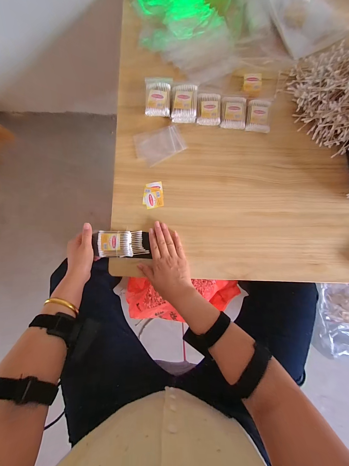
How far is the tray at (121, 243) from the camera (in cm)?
44.6
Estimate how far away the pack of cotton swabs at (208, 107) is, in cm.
46.0
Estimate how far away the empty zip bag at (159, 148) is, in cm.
46.6
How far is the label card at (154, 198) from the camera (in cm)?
46.1
